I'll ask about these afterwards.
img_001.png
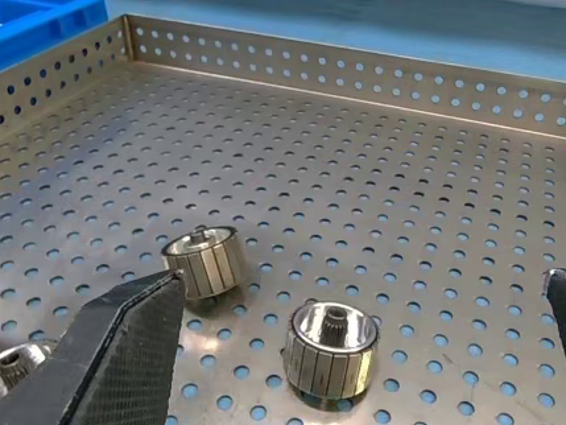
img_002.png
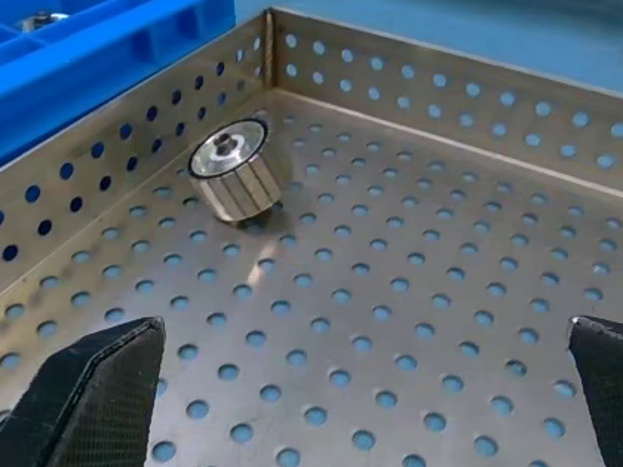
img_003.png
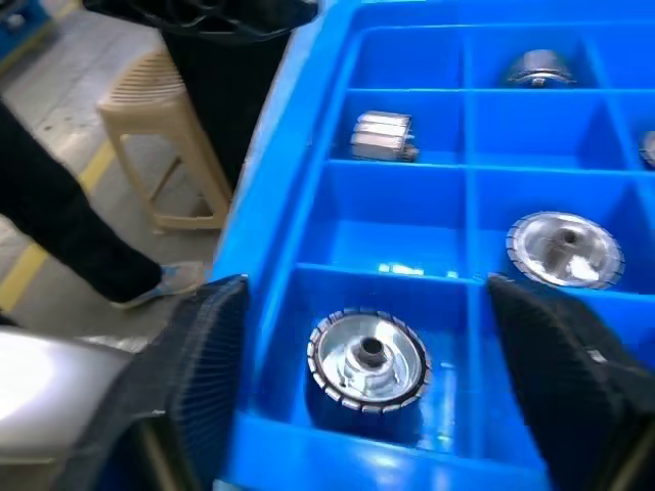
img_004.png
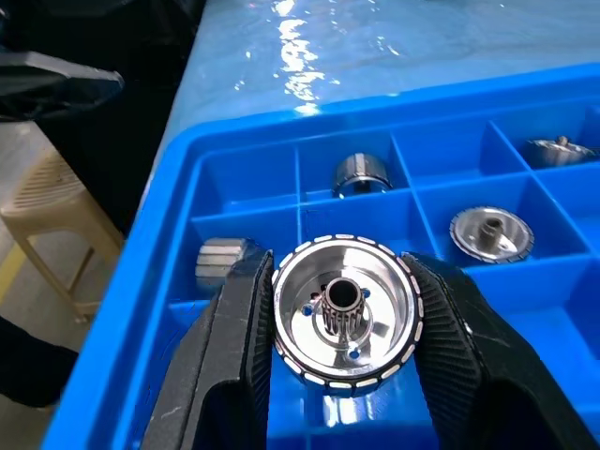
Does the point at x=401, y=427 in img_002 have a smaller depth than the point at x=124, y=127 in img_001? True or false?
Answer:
True.
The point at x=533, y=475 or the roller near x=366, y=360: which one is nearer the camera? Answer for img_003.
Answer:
The point at x=533, y=475.
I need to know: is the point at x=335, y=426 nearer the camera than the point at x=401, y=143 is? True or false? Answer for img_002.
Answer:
True.
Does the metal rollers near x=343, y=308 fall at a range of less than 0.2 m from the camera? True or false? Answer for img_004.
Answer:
True.
